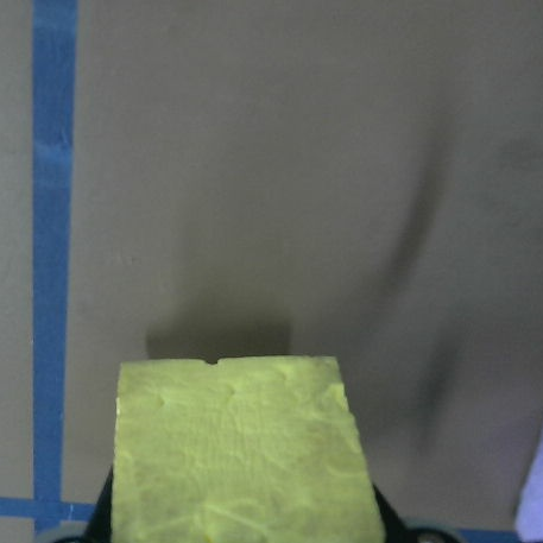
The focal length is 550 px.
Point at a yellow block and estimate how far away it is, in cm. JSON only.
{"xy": [240, 462], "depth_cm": 12.2}
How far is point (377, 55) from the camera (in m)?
0.131
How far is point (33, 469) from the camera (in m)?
0.199
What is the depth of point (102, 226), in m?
0.152
